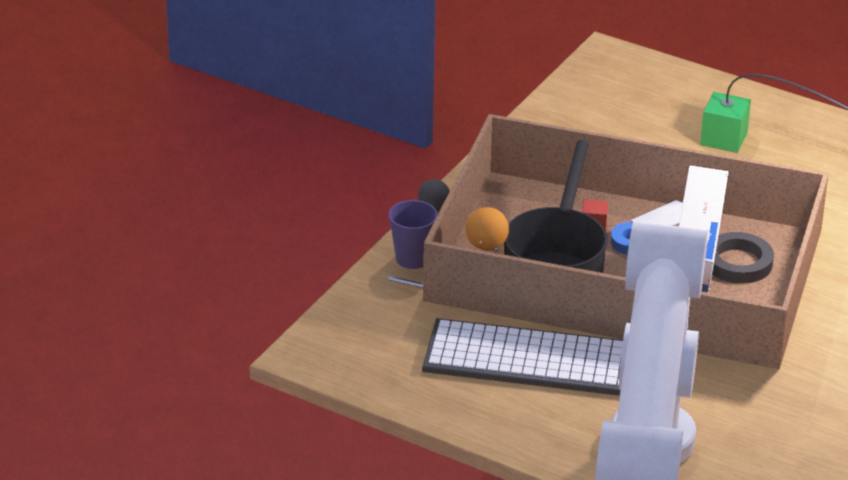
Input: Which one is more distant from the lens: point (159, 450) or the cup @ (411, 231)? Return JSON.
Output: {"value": "point (159, 450)"}
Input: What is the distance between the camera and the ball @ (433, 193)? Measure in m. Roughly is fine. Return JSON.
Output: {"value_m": 4.6}
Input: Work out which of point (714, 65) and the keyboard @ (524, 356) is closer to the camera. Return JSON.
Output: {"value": "keyboard @ (524, 356)"}
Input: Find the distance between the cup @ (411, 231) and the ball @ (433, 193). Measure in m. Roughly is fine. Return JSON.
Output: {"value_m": 0.2}
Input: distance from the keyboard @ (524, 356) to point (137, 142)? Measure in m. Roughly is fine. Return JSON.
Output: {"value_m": 2.1}
